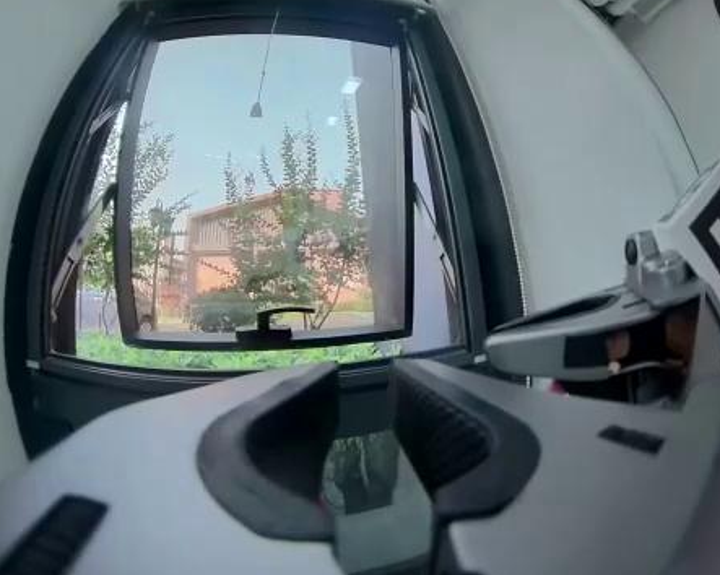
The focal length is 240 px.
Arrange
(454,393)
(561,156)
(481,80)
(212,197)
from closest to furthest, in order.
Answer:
1. (454,393)
2. (561,156)
3. (481,80)
4. (212,197)

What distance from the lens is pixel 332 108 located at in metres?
0.47

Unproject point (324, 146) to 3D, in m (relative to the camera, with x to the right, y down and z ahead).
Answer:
(-0.082, -0.312, 0.484)

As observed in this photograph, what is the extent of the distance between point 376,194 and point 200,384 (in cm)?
48.2

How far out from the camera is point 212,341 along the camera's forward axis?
488mm

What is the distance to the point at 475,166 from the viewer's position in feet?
1.14

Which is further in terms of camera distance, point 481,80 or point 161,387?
point 481,80

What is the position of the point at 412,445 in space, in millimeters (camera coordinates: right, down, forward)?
(23, 72, 103)

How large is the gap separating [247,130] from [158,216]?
27.6cm

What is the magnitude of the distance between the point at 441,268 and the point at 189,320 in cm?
54.3

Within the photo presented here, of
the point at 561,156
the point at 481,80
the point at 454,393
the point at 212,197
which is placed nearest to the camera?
the point at 454,393

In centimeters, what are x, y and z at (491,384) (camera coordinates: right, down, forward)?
(4.8, 3.7, 8.3)

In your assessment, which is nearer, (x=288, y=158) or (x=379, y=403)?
(x=379, y=403)

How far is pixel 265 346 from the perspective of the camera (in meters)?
0.52

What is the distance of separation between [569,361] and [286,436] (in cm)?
13.8

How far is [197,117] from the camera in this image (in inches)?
15.94

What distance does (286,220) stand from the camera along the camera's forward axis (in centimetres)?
49.5

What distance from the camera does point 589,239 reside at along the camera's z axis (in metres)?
0.22

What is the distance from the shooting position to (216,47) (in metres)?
0.37

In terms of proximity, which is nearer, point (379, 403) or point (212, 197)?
point (379, 403)

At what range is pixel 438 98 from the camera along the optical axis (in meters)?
0.37

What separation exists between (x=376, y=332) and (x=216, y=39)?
83.5cm

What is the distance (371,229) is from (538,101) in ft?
1.31
